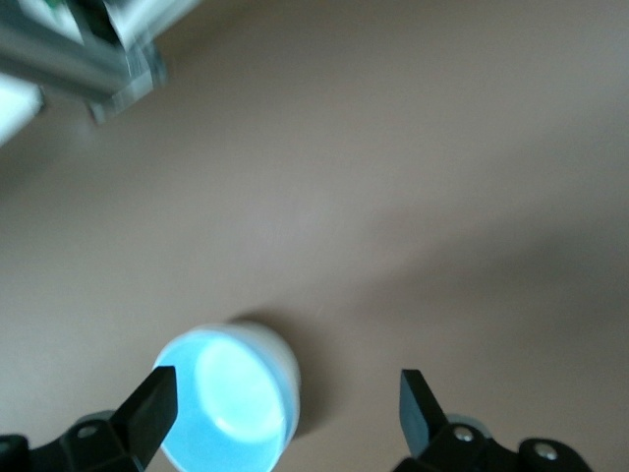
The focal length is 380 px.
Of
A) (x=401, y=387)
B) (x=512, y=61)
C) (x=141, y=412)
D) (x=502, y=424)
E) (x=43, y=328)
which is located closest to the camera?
(x=141, y=412)

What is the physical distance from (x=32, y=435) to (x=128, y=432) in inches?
15.78

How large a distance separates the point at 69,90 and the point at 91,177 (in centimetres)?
8.4

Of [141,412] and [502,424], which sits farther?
[502,424]

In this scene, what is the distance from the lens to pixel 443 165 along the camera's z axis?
286 millimetres

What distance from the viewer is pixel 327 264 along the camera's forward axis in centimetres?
31.3

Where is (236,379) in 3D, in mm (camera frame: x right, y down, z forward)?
(-69, 122, 326)

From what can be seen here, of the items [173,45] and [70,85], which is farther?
[173,45]

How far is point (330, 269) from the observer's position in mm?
313

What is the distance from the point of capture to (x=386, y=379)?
1.014ft

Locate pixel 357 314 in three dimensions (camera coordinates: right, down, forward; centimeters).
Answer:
(3.3, 6.2, 31.0)

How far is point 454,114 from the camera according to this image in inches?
11.08

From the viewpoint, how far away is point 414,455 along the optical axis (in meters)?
0.120

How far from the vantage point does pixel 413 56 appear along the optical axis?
285 millimetres

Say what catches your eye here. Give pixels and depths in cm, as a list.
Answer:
- white outer wall (287, 378): 28.1 cm

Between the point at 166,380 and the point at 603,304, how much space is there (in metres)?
0.291

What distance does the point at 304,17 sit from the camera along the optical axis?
0.988 feet

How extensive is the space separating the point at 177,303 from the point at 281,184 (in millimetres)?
146
